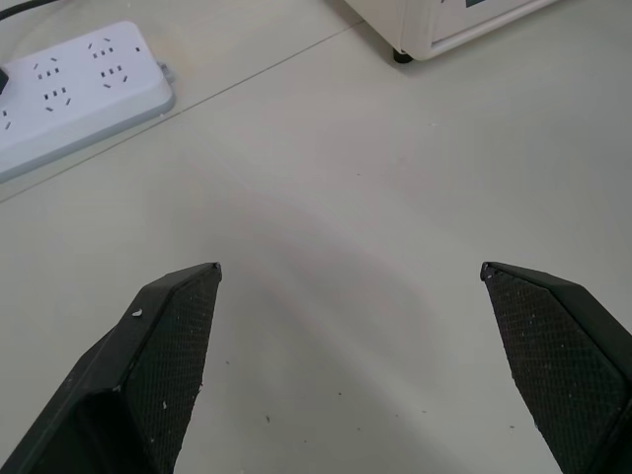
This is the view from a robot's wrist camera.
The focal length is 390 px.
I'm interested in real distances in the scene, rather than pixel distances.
How far are the spot at pixel (621, 347) and the spot at pixel (15, 164) from each other? Round it. -> 14 inches.
The spot at pixel (426, 408) vs the spot at pixel (366, 30), which is nearer the lens? -> The spot at pixel (426, 408).
Can you tell how far the spot at pixel (191, 100) is from the camera? Round it. -> 12 inches.
What distance separates the spot at pixel (15, 164) from the camera? Round it. -> 11 inches.
The spot at pixel (51, 198) is how far from the camera? Round it. -> 10 inches.
How far off is the spot at pixel (122, 322) from whoever took this picture? Round it. -> 3 inches.
What is the Euclidean distance between the spot at pixel (366, 30) and the spot at pixel (51, 198)? Round it. -> 11 inches.
